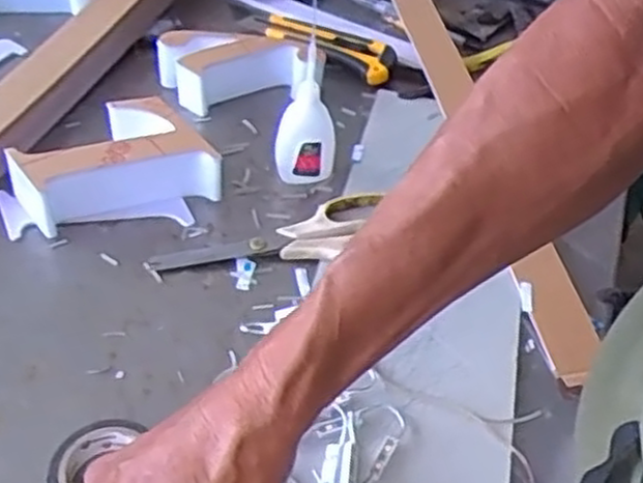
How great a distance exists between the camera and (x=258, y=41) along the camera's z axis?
2.244 ft

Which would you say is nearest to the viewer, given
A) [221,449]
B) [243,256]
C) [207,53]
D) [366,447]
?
[221,449]

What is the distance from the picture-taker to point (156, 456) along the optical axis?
1.048ft

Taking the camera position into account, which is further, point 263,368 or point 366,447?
point 366,447

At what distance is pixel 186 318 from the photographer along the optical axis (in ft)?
1.652

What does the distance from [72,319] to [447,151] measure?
0.276 m

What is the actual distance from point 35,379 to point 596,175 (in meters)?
0.329

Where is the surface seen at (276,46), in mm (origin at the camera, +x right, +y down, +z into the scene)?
(-39, -169, 688)

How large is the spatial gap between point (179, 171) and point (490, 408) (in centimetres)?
26.8

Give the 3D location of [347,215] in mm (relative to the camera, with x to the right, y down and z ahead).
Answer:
(19, -19, 575)

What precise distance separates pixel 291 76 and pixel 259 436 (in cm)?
44.7

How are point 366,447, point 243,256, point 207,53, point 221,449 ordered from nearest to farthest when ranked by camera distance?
1. point 221,449
2. point 366,447
3. point 243,256
4. point 207,53

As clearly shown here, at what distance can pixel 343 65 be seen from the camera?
2.378 feet

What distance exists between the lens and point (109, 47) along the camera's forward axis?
26.78 inches

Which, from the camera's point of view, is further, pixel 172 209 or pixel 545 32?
pixel 172 209

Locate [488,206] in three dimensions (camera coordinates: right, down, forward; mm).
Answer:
(70, -14, 330)

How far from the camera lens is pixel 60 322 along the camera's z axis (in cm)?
49.4

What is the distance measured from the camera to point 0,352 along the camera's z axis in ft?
1.558

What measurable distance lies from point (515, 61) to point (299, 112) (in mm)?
266

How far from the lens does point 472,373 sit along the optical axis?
19.18 inches

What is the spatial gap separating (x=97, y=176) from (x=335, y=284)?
0.273m

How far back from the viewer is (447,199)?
328 mm

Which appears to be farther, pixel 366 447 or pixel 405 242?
pixel 366 447
